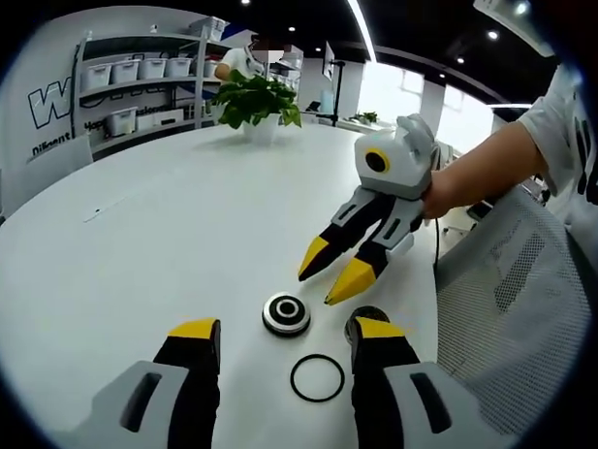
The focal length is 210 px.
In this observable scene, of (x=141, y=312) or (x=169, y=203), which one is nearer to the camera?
(x=141, y=312)

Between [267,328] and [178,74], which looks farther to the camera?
[178,74]

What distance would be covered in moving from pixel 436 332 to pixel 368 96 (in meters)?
5.78

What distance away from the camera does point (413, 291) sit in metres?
0.22

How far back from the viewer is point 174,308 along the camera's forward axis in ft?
0.54

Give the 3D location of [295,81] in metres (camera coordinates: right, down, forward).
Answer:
(-0.070, -3.217, 3.821)

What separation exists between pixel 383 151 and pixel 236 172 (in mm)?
390

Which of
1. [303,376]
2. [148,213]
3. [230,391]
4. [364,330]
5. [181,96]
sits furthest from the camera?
[181,96]

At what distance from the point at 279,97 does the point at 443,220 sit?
2464mm

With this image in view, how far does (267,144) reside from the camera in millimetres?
770

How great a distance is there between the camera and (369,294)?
0.708 ft

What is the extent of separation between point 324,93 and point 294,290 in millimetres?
2075

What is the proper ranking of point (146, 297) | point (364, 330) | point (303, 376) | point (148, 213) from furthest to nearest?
point (148, 213)
point (146, 297)
point (303, 376)
point (364, 330)

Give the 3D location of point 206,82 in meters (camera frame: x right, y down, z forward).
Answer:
(-1.230, -1.923, 2.079)

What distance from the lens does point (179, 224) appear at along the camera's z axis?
27.6 cm

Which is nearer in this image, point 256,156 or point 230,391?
point 230,391

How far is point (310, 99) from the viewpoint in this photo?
4.84 metres

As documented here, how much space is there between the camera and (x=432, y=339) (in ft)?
0.54

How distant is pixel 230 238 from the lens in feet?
0.88

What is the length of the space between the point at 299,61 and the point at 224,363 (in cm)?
506.7

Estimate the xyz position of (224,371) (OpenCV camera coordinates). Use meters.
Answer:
(-0.059, 0.118, 0.125)

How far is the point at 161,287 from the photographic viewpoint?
18.0 cm

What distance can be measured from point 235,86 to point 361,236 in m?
0.73
